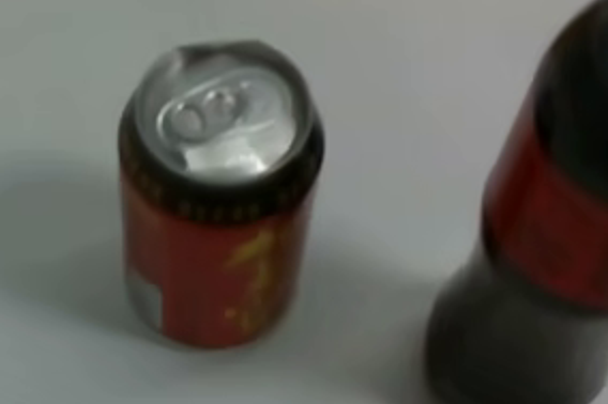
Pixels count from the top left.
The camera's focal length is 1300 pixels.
Prompt: what depth is the red can at (219, 197) at
Use a full sentence.
Response: The distance from the camera to the red can at (219, 197) comes out to 37.7 centimetres.

Prompt: Is the red can at (219, 197)'s width under 3 centimetres?
Response: no

